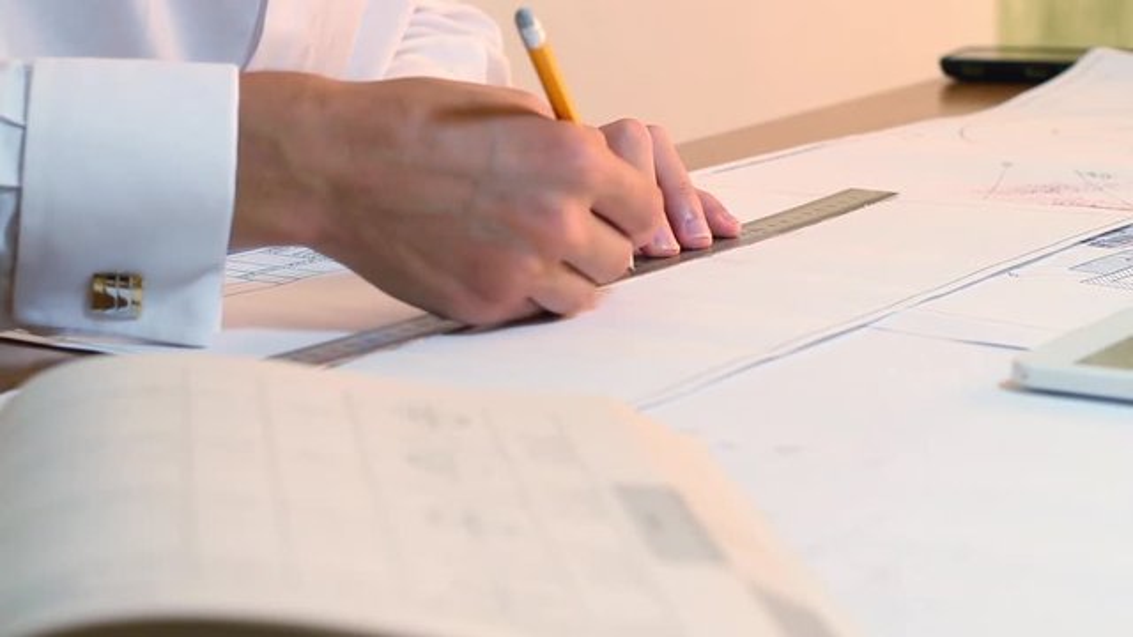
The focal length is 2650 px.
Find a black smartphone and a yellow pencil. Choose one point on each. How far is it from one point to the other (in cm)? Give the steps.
Black smartphone: at (1008, 62), depth ≈ 170.8 cm
Yellow pencil: at (546, 64), depth ≈ 99.4 cm
Offset in the image plane ≈ 30.0 cm
Depth offset = 170.8 − 99.4 = 71.4 cm
Straight-line distance = √(offset in the image plane² + depth offset²) = √(30.0² + 71.4²) = 77.4 cm
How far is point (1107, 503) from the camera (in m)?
0.78
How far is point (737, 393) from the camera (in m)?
0.88
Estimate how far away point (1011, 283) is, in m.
1.02
